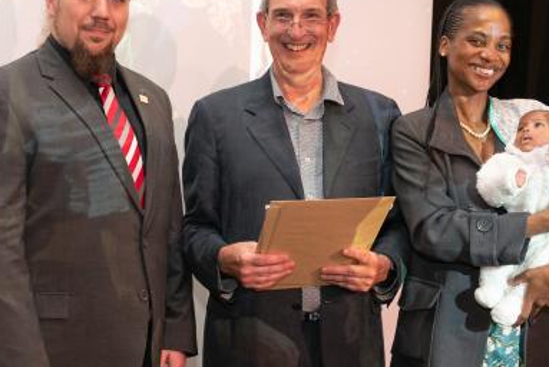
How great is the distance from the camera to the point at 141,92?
82.4 inches

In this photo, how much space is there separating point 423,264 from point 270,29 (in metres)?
0.73

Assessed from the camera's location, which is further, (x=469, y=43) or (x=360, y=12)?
(x=360, y=12)

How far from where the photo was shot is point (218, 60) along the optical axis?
117 inches

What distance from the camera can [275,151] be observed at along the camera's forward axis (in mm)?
2168

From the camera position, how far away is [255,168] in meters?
2.17

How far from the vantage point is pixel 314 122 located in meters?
2.27

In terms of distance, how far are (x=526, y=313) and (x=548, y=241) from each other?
0.64 ft

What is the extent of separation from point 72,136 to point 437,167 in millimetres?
943

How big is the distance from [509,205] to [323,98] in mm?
537

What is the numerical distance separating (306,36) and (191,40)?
0.79m

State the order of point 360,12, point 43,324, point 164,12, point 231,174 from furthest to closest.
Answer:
point 360,12, point 164,12, point 231,174, point 43,324

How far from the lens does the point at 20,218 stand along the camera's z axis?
71.1 inches

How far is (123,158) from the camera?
1950 mm

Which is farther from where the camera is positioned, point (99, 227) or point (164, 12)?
point (164, 12)

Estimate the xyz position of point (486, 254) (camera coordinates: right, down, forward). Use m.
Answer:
(0.50, 0.17, 2.10)

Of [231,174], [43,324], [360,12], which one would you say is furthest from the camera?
[360,12]

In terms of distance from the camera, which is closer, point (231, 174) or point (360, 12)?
point (231, 174)

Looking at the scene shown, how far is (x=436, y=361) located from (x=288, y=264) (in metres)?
0.51

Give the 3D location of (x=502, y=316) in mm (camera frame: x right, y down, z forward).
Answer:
(559, 328, 2180)

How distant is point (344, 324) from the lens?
2183mm

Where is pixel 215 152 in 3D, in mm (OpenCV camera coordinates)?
(-155, -81, 2219)

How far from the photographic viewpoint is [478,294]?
219 cm
